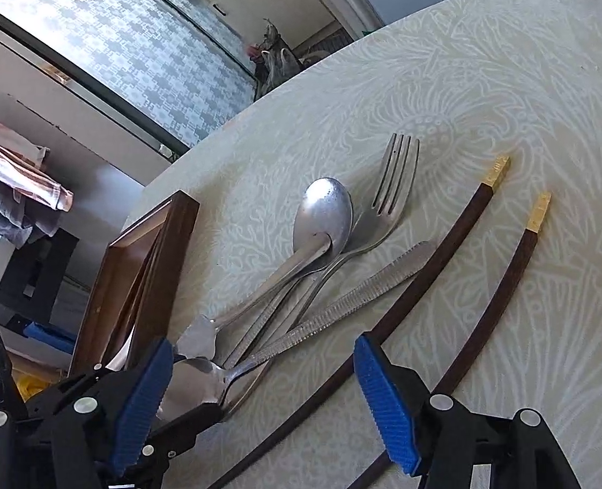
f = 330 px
Say the depth of pixel column 269, row 332. Use cm. A rough figure will do. Reply in plain English.
Maybe 19 cm.

Work out whether pixel column 367, row 265 or pixel column 228, row 106 is the more distant one. Reply in plain English.
Pixel column 228, row 106 is further away.

Is pixel column 248, row 89 more distant from the camera than 60 cm?
yes

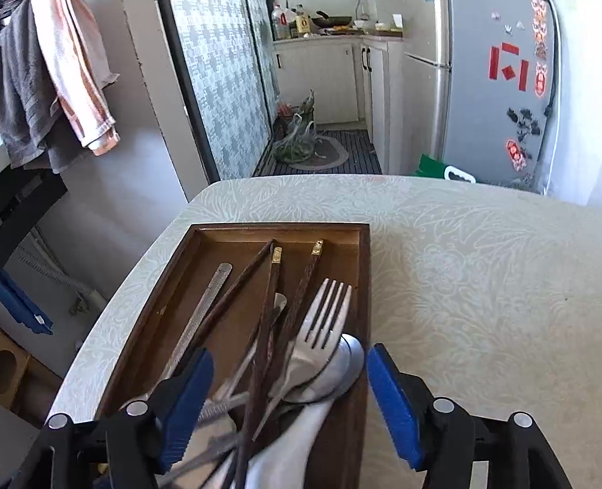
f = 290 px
Say the depth of pixel column 505, row 390. Use cm. A rough figure will do. Reply in plain English.
Maybe 15 cm.

Work out whether pixel column 327, row 260 or pixel column 310, row 134 is the more distant one. Reply in plain English.
Pixel column 310, row 134 is further away.

Is pixel column 517, row 393 more distant from the camera than 6 cm?
yes

